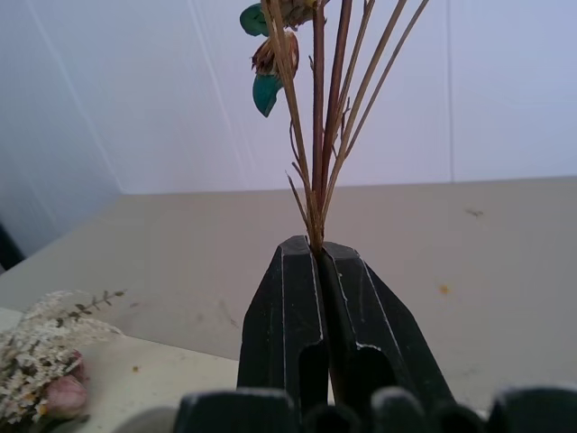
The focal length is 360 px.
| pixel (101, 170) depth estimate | 36 in. |
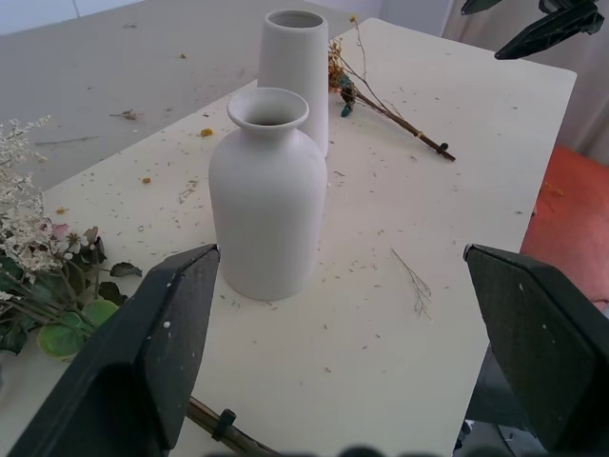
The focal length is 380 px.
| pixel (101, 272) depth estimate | 11 in. |
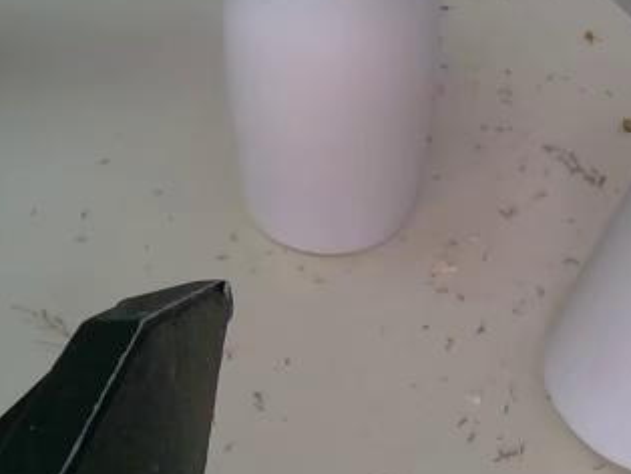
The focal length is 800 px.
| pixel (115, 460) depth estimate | 3 in. |
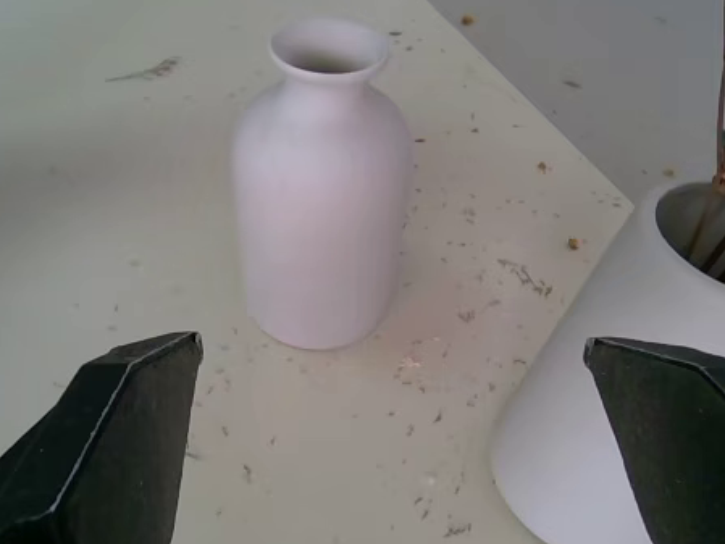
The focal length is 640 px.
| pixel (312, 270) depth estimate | 11 in. |
